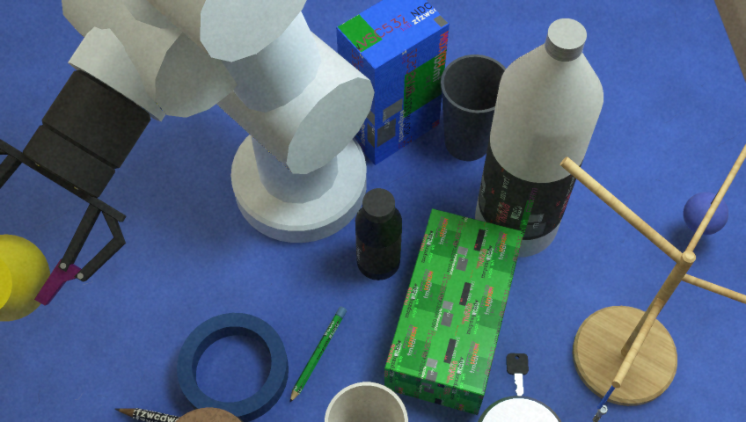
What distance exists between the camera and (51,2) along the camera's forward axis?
1.17m

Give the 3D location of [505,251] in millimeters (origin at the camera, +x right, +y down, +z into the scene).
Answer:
(128, 39, 942)

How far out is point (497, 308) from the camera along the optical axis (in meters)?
0.91

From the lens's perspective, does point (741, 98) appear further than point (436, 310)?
Yes

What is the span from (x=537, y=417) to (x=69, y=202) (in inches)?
21.07

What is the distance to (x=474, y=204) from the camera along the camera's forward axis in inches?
40.85

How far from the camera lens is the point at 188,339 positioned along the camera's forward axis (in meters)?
0.94

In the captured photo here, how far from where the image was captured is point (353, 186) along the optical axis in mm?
1008

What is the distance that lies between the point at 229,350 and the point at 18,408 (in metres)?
0.21

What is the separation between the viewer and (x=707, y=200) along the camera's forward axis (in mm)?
952

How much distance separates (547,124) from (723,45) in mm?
447

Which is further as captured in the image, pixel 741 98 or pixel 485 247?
pixel 741 98

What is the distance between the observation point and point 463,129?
39.32 inches

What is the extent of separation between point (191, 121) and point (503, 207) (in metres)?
0.38

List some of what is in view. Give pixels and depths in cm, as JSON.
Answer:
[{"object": "bottle", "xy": [378, 235], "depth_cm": 91.3}]

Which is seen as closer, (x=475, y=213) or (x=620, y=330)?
(x=620, y=330)

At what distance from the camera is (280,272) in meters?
1.00

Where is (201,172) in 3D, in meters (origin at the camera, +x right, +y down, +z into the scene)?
(-0.186, -0.042, 1.057)
